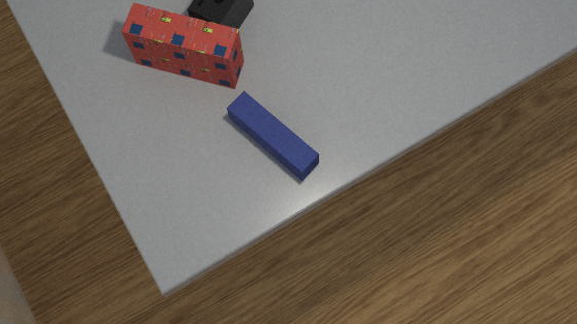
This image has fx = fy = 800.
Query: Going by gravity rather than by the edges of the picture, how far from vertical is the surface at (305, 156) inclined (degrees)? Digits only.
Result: 90
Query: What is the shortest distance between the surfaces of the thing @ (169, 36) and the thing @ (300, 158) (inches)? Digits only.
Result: 0.9
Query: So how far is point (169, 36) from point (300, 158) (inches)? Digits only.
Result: 8.3
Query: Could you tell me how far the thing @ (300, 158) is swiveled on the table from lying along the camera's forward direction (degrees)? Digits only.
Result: 44
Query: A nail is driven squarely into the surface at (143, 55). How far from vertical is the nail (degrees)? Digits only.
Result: 90
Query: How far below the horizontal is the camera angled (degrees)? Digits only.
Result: 73
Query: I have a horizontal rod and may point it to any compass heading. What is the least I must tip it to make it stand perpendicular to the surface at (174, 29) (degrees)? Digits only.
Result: 90
